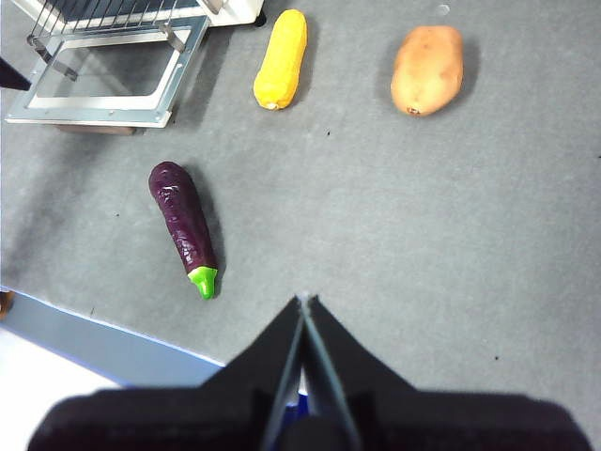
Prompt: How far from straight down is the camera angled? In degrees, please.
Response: approximately 29°

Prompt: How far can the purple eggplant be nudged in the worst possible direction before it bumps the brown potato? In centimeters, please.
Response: approximately 22.6 cm

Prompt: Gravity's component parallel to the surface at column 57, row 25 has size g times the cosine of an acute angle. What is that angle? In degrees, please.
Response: approximately 6°

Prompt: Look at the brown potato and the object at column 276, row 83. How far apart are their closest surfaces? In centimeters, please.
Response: approximately 11.5 cm

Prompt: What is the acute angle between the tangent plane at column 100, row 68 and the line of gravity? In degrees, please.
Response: approximately 89°

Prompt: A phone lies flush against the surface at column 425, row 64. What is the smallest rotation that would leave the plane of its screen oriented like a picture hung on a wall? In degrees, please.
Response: approximately 81°

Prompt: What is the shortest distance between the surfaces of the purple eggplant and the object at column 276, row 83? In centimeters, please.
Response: approximately 11.2 cm

